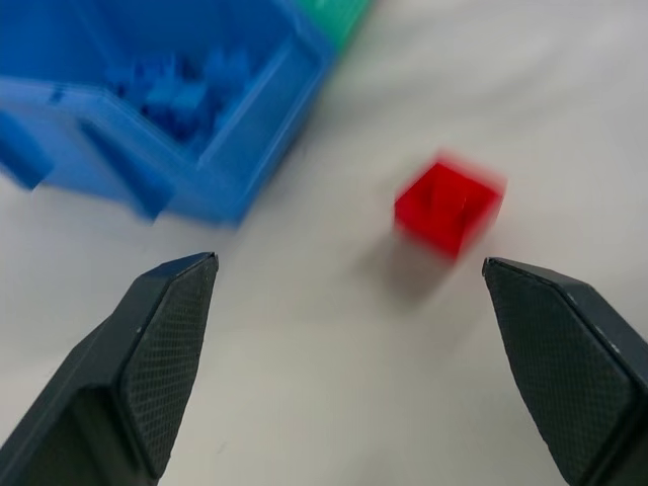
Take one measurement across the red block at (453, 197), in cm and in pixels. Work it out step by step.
True size ≈ 4.0 cm
Endpoints: (416, 243), (476, 170)
Size in the image = sqrt((476 - 416)^2 + (243 - 170)^2) = 94 px
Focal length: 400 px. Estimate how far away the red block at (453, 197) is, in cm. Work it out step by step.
Depth = focal length * true size / size in the image = 400 * 4.0 / 94 = 17.0 cm
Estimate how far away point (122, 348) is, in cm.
6.1
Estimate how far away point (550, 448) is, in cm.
7.4
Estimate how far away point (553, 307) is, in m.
0.07
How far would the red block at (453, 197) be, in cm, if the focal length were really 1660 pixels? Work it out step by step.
Depth = focal length * true size / size in the image = 1660 * 4.0 / 94 = 70.6 cm
